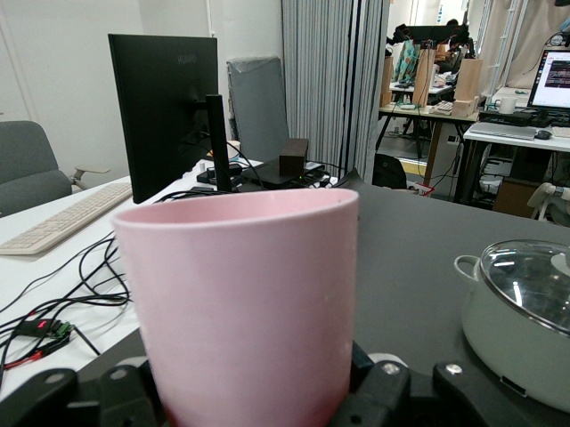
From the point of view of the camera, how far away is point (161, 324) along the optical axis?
103mm

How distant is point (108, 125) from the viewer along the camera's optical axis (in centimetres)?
229.4

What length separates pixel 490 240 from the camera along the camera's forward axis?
86.3cm

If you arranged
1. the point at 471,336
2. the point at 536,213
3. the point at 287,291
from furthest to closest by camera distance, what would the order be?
1. the point at 536,213
2. the point at 471,336
3. the point at 287,291

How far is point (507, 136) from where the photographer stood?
1831mm

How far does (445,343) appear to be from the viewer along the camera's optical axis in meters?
0.57

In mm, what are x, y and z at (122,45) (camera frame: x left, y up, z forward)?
(287, 298, 594)

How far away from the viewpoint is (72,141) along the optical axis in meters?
2.13

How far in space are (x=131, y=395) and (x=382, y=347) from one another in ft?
1.69

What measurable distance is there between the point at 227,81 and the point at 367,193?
137.9 centimetres

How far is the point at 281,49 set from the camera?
95.97 inches

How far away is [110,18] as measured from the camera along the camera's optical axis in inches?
83.22

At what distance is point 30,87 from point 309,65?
1640 mm

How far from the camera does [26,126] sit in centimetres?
160.1

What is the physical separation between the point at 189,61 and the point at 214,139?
0.640 ft

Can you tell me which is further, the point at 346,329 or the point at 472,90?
the point at 472,90

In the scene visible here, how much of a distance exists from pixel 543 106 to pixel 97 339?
2.49m

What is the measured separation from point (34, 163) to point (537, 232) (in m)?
2.03

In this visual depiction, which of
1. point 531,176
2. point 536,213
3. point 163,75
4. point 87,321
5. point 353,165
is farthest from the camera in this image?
point 531,176

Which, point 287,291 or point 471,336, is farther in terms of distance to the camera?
point 471,336

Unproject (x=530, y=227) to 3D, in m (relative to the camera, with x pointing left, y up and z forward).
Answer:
(-0.656, -0.027, 0.925)

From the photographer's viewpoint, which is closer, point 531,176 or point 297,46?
point 297,46

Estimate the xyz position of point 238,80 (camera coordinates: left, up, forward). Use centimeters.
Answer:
(30.1, 83.1, 208.6)
